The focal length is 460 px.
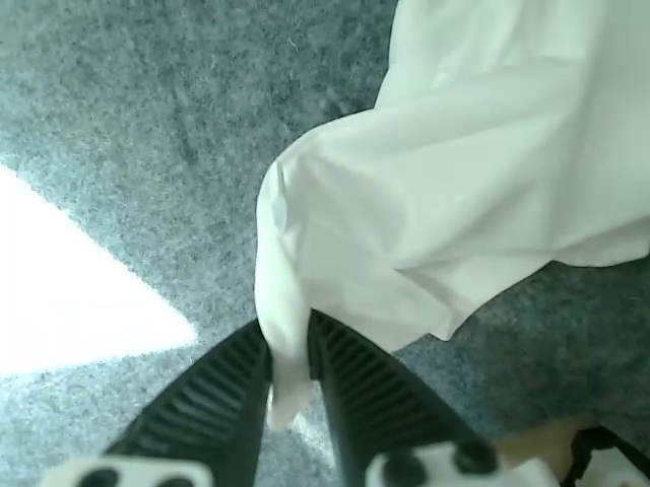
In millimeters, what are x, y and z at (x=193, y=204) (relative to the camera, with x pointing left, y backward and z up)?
(51, -181, 16)

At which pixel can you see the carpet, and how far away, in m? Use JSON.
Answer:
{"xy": [72, 294], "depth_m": 0.199}

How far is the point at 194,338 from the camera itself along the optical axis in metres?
0.196

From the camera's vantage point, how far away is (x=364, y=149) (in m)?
0.140

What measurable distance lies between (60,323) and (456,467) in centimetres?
18.9

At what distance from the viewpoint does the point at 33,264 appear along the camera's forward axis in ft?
0.648

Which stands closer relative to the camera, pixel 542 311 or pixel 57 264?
pixel 542 311

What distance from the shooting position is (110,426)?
0.214m

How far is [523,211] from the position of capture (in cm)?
14.2

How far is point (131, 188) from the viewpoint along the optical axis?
0.183 metres

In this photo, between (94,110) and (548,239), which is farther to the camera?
(94,110)

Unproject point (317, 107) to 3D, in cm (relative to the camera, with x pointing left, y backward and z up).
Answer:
(0.2, -16.6, 5.0)

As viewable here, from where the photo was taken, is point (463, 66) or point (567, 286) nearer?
point (463, 66)

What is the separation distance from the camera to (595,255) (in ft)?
0.522

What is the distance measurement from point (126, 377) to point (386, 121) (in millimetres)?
160

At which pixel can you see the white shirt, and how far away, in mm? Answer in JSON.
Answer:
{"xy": [447, 182], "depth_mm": 139}

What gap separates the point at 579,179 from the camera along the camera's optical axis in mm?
142

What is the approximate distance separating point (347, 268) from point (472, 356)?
7.0cm

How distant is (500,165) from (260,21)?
9.6 centimetres
